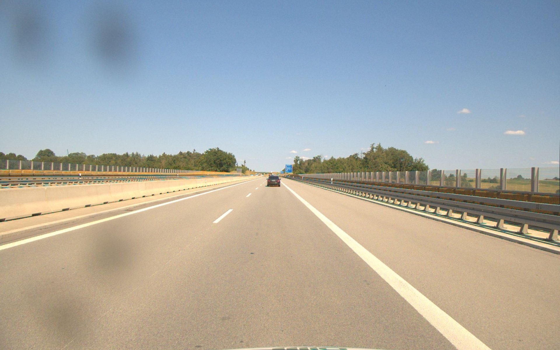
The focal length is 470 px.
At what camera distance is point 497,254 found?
9.35m

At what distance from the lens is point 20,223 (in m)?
13.2

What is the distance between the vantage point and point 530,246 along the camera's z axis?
1036cm

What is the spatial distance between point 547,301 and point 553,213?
28.0 feet

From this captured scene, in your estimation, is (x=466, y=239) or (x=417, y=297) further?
(x=466, y=239)

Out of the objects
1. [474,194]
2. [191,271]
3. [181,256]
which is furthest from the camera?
[474,194]

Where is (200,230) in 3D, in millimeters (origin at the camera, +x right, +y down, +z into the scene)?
(-2345, 1556, 13113)

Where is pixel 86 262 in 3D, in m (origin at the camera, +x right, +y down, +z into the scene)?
(-3.49, 1.52, 8.28)

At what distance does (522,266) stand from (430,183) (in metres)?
16.6

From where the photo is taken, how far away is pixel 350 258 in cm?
881

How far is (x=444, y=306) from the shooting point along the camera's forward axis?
5.63 metres

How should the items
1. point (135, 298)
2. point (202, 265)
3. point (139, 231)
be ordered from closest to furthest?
1. point (135, 298)
2. point (202, 265)
3. point (139, 231)

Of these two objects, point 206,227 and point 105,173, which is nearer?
point 206,227

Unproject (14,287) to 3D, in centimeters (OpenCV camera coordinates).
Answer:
(-371, 151, 648)

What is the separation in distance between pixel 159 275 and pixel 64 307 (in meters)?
1.82

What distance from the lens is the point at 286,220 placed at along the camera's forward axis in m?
16.0

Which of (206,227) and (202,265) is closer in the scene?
(202,265)

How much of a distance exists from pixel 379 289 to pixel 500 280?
6.68 feet

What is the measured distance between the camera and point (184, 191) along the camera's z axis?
36.2 metres

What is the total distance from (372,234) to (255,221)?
4.61 metres

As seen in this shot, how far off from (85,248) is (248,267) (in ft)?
13.3

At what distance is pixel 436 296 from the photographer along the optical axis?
606 cm

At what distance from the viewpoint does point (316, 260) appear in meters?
8.56
